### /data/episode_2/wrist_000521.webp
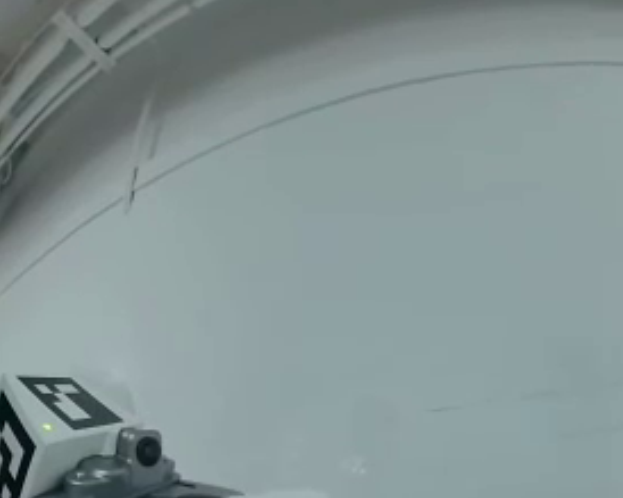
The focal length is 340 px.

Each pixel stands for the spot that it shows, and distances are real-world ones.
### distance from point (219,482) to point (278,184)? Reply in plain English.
About 95.3cm.

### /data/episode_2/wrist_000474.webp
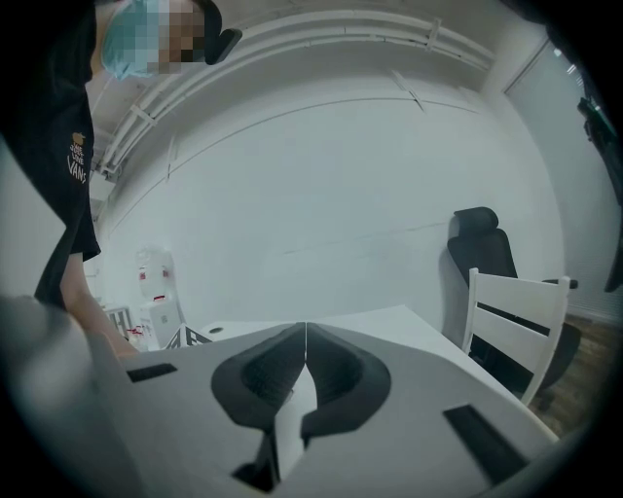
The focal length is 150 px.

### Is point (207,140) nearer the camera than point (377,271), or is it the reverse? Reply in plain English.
That's point (377,271).

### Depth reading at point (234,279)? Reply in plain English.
It's about 90.4cm away.

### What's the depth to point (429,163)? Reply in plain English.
Approximately 73.3cm.

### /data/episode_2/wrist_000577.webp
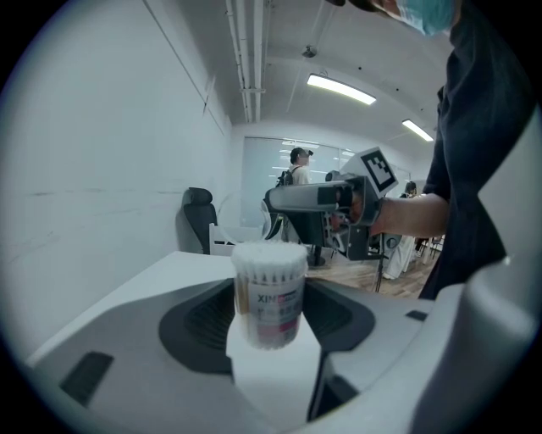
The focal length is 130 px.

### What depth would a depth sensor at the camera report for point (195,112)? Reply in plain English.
It's 94.6cm away.

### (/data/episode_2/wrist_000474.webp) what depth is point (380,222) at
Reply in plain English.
It's roughly 78.0cm from the lens.

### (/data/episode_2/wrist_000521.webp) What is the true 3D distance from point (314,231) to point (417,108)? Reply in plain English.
It's about 51.5cm.

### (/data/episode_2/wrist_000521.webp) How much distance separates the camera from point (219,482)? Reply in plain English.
Point (219,482) sits about 92.5cm away.

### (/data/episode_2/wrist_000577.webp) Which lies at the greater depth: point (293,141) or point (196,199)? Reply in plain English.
Point (293,141) is farther.

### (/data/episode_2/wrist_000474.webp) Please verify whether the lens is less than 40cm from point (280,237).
No.

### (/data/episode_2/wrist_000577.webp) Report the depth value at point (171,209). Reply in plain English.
Around 85.3cm.

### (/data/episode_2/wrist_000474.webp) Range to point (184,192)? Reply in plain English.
I'd estimate 101.9cm.

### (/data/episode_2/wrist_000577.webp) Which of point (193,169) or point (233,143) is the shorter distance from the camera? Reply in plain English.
The closer one is point (193,169).

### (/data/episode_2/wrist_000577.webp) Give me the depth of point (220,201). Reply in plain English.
The depth is 204.2cm.

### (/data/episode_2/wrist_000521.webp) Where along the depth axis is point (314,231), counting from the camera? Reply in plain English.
Around 108.6cm.

